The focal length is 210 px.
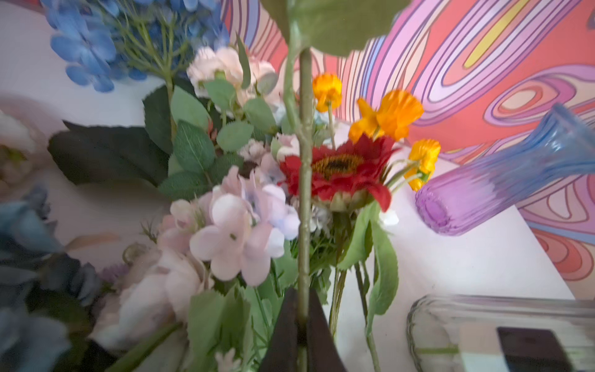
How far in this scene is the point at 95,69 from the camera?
20.8 cm

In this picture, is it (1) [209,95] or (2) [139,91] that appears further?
(2) [139,91]

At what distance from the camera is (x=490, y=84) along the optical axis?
44.8 cm

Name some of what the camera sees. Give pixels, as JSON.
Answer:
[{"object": "stem", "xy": [303, 209]}]

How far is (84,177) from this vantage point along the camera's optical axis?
187 mm

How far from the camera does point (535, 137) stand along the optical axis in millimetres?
275

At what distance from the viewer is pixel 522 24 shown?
1.190ft

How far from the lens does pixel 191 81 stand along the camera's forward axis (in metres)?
0.231

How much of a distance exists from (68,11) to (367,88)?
432mm

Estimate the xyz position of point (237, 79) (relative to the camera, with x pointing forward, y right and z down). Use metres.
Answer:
(0.229, -0.069, -0.107)

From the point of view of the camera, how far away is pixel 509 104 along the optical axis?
0.490 metres

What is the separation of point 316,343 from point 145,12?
311 millimetres

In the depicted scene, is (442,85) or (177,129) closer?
(177,129)

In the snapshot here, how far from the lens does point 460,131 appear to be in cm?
54.5

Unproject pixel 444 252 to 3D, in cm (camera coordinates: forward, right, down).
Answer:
(37.5, 26.2, 11.7)

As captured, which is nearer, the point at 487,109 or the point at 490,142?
the point at 487,109

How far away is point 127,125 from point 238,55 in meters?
0.157
